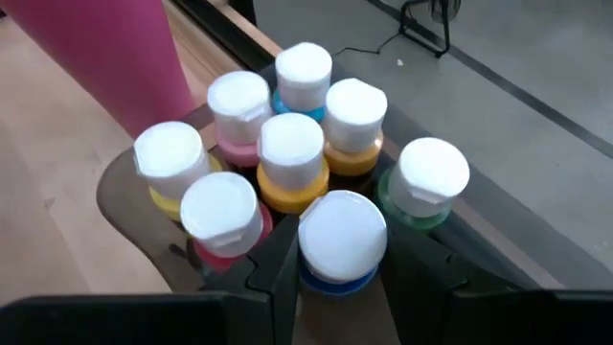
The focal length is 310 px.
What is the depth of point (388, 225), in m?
0.09
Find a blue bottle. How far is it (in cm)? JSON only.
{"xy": [342, 241], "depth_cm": 9.0}
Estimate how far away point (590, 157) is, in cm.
130.1
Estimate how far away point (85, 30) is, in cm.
15.3
